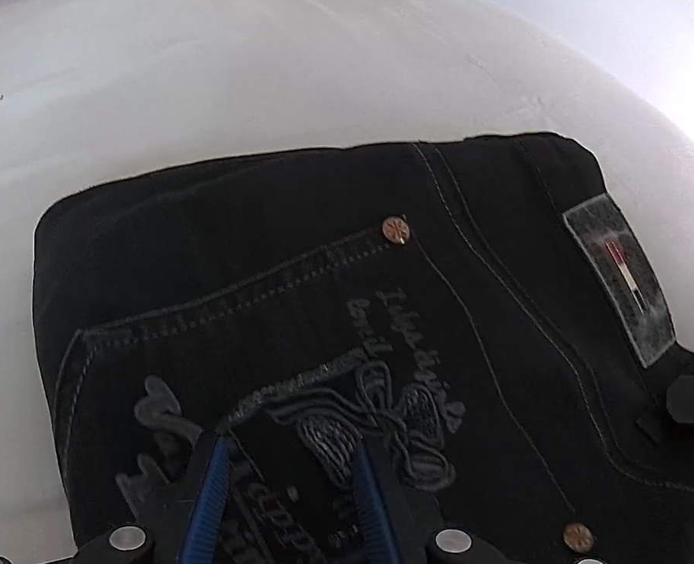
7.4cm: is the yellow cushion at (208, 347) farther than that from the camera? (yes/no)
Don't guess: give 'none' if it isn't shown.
none
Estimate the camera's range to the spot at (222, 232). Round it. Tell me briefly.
About 19cm.
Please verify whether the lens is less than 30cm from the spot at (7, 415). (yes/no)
Yes
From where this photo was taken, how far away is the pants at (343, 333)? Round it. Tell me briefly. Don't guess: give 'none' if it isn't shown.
I'd estimate 17cm.
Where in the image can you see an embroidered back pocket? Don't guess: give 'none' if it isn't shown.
(289, 418)
